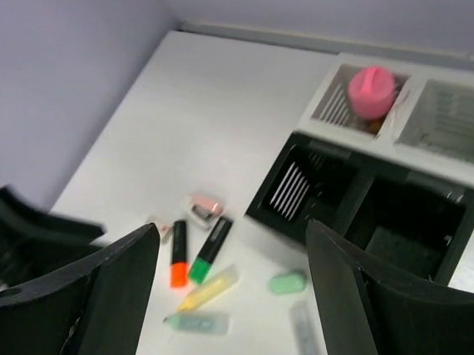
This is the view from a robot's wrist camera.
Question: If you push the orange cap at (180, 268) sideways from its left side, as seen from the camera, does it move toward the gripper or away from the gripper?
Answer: toward the gripper

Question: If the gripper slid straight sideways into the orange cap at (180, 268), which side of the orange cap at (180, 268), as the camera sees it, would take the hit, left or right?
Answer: right

